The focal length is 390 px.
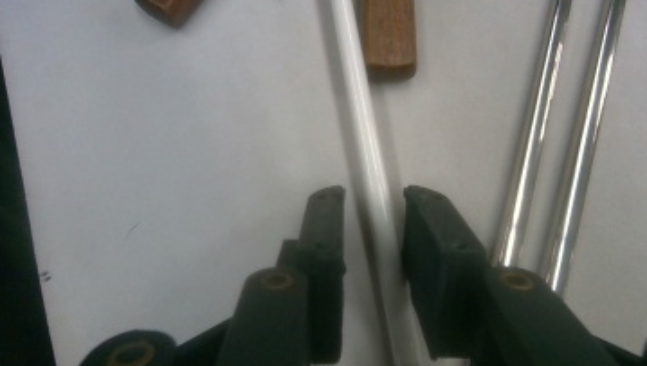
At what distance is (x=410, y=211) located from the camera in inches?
3.53

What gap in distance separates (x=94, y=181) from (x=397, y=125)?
0.09m

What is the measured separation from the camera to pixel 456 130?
11.6cm

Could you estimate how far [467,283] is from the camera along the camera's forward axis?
0.224 feet

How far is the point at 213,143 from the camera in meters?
0.12

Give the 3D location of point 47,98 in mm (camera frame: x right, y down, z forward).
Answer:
(-83, -26, 122)

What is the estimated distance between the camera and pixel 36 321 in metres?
0.11

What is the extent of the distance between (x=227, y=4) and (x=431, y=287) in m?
0.10

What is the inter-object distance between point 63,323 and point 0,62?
8.3 cm

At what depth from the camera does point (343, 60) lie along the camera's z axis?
120 mm

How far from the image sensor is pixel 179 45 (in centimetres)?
12.3

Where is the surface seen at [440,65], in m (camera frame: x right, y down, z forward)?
(0.036, -0.036, 0.119)

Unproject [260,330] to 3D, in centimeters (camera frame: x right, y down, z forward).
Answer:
(-0.9, 2.1, 5.5)

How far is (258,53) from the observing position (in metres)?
0.12

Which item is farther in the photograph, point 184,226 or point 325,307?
point 184,226

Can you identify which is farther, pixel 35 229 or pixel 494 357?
pixel 35 229

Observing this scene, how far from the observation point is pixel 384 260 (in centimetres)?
9.9

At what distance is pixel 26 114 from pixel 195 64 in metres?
0.05

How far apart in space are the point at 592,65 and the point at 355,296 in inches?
3.96

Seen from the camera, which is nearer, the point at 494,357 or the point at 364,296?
the point at 494,357

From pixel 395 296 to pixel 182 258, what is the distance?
0.198 ft
